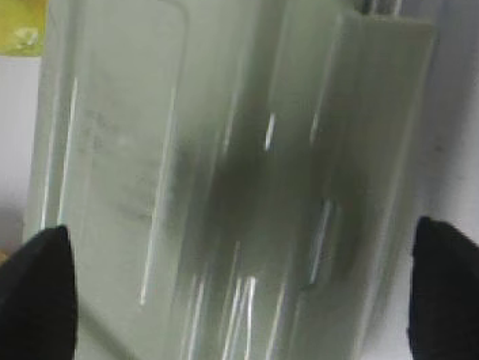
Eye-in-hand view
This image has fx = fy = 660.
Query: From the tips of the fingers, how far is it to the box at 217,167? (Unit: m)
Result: Approximately 0.019 m.
